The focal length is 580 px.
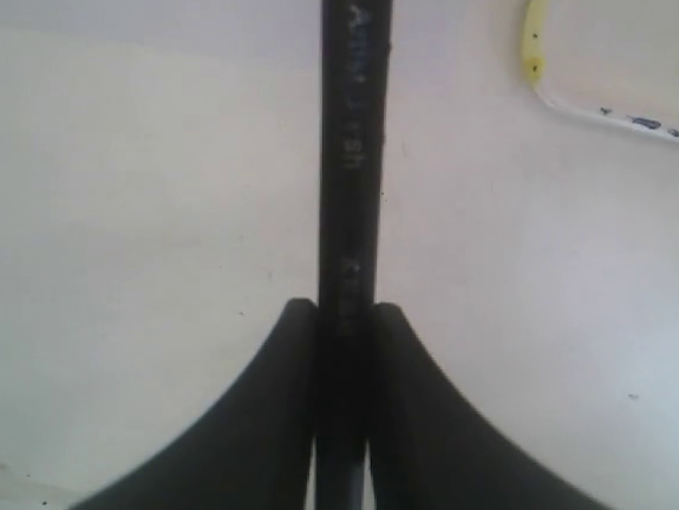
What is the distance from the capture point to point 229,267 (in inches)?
8.87

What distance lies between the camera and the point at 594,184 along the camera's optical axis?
24.3 centimetres

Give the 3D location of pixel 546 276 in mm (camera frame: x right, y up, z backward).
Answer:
(92, -10, -260)

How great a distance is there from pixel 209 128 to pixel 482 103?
101 millimetres

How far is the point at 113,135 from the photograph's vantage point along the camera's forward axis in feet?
0.637

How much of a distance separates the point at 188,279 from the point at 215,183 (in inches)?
1.58

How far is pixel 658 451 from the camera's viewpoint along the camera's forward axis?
1.101ft

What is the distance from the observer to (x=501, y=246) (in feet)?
0.812

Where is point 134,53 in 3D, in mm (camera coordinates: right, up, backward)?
(-65, 64, -184)

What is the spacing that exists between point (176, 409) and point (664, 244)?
0.228 m

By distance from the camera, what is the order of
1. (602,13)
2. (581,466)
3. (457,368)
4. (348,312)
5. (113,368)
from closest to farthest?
(348,312) → (602,13) → (113,368) → (457,368) → (581,466)

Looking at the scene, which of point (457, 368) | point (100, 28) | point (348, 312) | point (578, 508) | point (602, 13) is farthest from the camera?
point (457, 368)

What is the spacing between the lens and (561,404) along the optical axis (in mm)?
300

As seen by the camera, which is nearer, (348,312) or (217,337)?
(348,312)

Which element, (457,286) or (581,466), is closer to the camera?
(457,286)

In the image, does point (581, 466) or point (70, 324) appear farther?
point (581, 466)

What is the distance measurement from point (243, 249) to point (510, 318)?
12.6cm

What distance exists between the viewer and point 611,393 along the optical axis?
0.304m

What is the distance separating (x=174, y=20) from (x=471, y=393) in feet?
0.682

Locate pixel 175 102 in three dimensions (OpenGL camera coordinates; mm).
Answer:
(-55, 51, -193)

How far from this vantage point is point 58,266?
0.211 m

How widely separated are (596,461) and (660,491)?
0.207 feet

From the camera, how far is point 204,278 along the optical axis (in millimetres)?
225
